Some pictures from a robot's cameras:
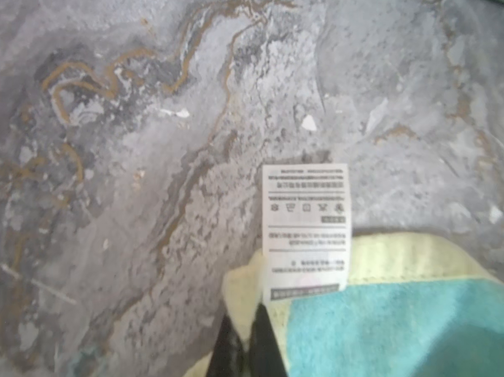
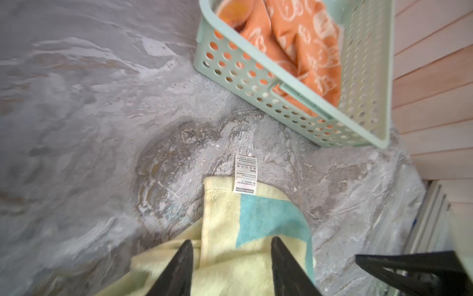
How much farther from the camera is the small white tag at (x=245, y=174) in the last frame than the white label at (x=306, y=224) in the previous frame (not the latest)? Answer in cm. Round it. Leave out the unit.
11

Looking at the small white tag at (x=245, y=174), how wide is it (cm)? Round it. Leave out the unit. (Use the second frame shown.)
3

